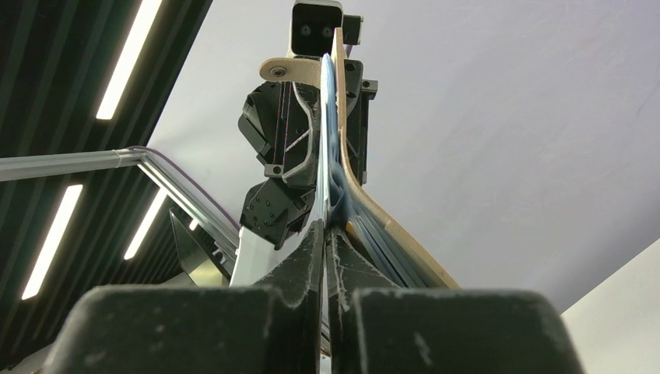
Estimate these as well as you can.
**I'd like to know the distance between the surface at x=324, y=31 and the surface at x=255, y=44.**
Estimated: 19.1 inches.

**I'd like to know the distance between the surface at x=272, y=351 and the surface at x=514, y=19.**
Estimated: 26.4 inches.

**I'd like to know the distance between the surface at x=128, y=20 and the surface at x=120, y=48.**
Estimated: 6.8 inches.

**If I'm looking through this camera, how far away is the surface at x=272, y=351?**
Estimated at 1.5 inches.

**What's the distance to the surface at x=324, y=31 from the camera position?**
It's 11.2 inches away.

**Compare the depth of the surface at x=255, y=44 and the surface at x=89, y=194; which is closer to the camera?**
the surface at x=255, y=44

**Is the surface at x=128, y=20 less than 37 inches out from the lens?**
No.

